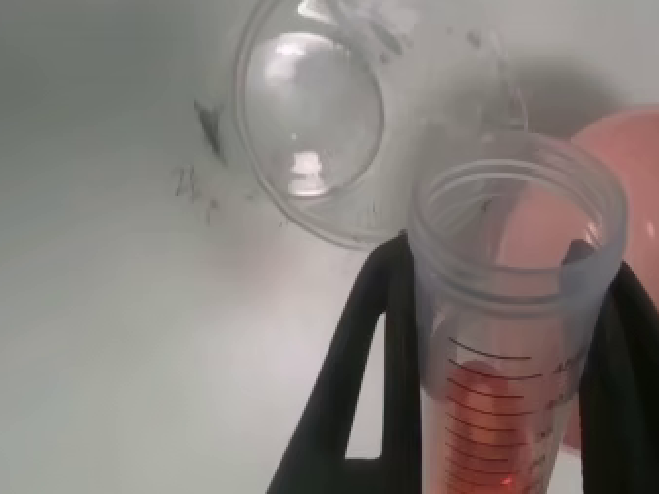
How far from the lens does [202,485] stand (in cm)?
28.8

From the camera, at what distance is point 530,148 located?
11.6cm

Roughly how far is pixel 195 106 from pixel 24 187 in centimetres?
6.8

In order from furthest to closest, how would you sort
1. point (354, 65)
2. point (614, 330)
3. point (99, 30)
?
point (354, 65)
point (99, 30)
point (614, 330)

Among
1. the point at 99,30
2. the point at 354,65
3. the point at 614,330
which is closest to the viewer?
the point at 614,330

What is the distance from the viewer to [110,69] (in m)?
0.256

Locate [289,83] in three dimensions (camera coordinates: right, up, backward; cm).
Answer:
(-1.5, 6.6, -27.0)

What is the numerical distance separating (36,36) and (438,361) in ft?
0.679

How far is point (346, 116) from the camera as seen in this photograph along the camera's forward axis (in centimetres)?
27.7

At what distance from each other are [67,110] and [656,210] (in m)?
0.258

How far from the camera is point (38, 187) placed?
0.840 feet

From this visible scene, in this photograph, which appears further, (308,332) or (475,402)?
(308,332)

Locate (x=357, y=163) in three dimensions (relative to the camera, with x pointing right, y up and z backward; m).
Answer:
(0.013, 0.036, -0.282)

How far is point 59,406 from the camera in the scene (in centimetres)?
26.9

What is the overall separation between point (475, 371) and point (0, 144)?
0.211 metres

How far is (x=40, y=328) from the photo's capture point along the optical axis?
263 mm

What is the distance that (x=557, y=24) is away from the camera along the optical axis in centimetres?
29.6

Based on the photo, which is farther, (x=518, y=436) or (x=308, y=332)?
(x=308, y=332)

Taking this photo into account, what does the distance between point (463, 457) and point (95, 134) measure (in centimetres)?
19.7

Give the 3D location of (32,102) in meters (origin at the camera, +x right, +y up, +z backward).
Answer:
(-0.104, 0.051, -0.252)

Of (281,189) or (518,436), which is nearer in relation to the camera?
(518,436)

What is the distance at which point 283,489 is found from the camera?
3.00 inches

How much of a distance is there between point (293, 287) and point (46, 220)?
96 millimetres
